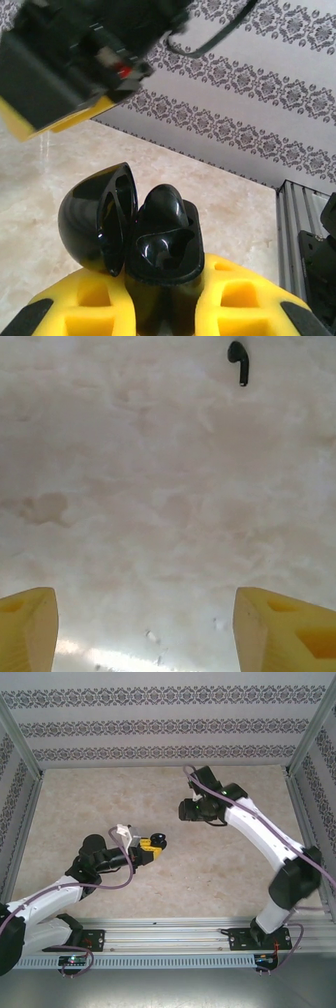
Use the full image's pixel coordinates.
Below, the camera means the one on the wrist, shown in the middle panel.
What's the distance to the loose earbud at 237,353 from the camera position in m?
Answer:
about 0.276 m
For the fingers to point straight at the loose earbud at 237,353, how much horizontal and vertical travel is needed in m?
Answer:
right 0.069 m, then up 0.024 m
